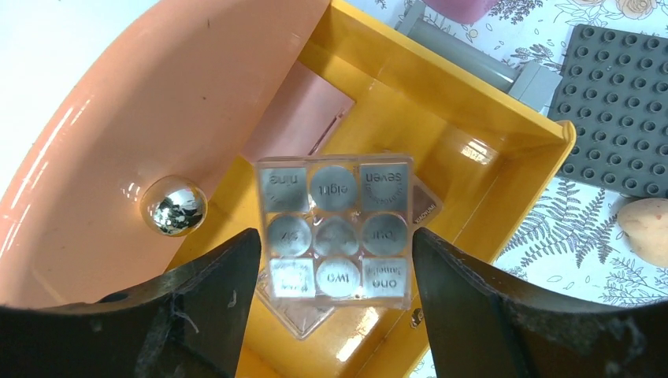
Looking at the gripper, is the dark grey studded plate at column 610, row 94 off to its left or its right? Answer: Easy: right.
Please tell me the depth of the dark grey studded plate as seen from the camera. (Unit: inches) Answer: It's 10.9 in away.
